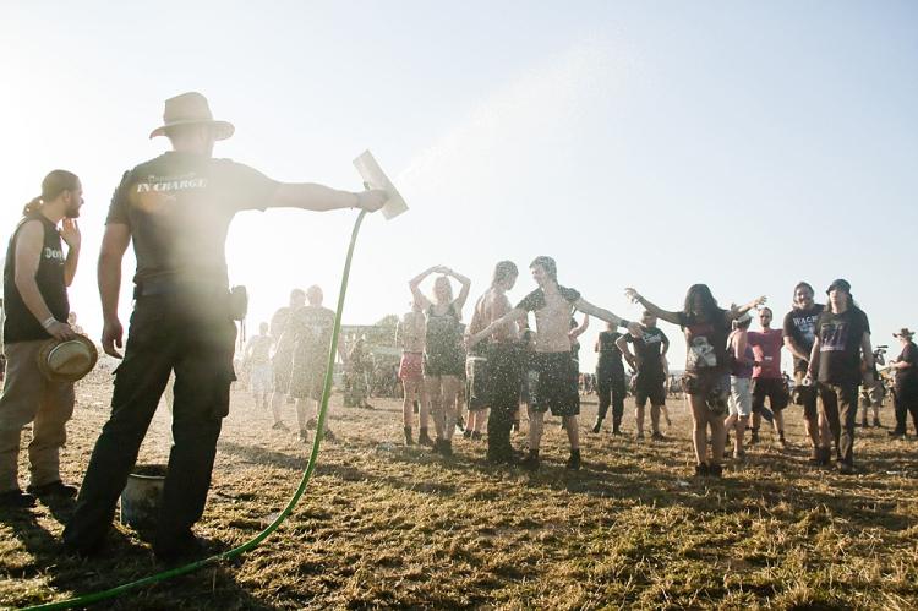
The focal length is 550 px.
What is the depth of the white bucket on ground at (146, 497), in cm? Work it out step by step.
Opposite edges: (148, 463), (133, 529)
Physical span ≈ 39.9 cm
Apparent span = sqrt((148 - 133)^2 + (529 - 463)^2) = 68 px
Distance from the camera = focal length * physical span / apparent span = 550 * 39.9 / 68 = 322.7 cm
